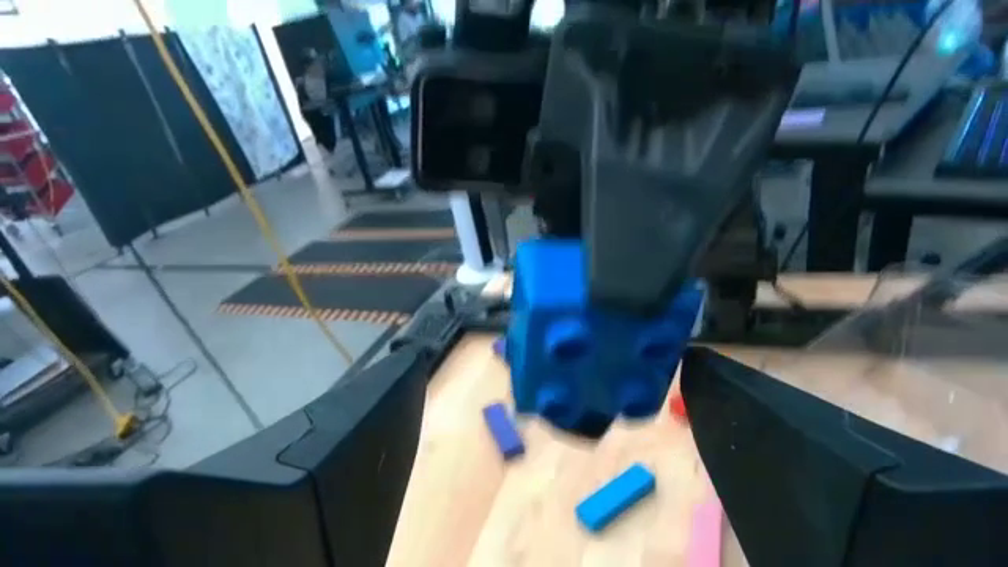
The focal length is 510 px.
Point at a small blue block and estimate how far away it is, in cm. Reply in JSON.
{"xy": [632, 485], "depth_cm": 45.1}
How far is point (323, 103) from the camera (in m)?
4.33
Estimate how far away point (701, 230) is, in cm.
9.9
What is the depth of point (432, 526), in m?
0.47
